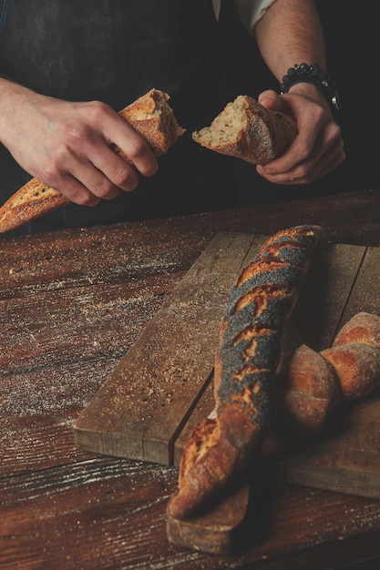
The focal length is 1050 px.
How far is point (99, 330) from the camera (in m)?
1.237
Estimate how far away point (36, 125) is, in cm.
130.9
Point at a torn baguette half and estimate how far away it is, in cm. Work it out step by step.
Location: (248, 132)
Opposite edges: (194, 131), (296, 132)
Apparent span = sqrt((296 - 194)^2 + (132 - 131)^2) = 102 px
Actual span ≈ 12.9 cm
Depth = focal length * actual span / apparent span = 1050 * 12.9 / 102 = 132.8 cm
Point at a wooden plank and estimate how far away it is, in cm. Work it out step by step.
Location: (165, 362)
Opposite edges: (112, 453), (241, 235)
Apparent span = sqrt((241 - 112)^2 + (453 - 235)^2) = 253 px
Actual span ≈ 27.1 cm
Depth = focal length * actual span / apparent span = 1050 * 27.1 / 253 = 112.5 cm
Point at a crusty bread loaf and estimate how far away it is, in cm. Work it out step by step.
Location: (244, 368)
Opposite edges: (179, 518), (299, 226)
Apparent span = sqrt((299 - 179)^2 + (518 - 226)^2) = 316 px
Actual span ≈ 30.7 cm
Depth = focal length * actual span / apparent span = 1050 * 30.7 / 316 = 102.0 cm
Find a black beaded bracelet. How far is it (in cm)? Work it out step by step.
Location: (313, 79)
Opposite edges: (288, 71), (338, 95)
Apparent span = sqrt((338 - 288)^2 + (95 - 71)^2) = 55 px
Actual span ≈ 8.2 cm
Depth = focal length * actual span / apparent span = 1050 * 8.2 / 55 = 156.5 cm
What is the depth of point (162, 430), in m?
1.039
